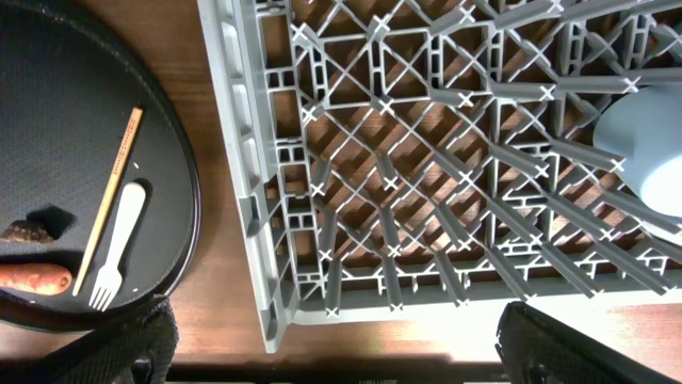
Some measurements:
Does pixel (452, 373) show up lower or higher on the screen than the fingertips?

lower

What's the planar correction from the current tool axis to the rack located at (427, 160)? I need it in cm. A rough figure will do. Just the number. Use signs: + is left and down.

[-8, 4]

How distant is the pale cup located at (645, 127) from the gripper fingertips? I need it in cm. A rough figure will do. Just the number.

28

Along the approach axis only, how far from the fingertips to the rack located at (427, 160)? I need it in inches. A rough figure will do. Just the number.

10

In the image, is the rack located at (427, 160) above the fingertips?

yes

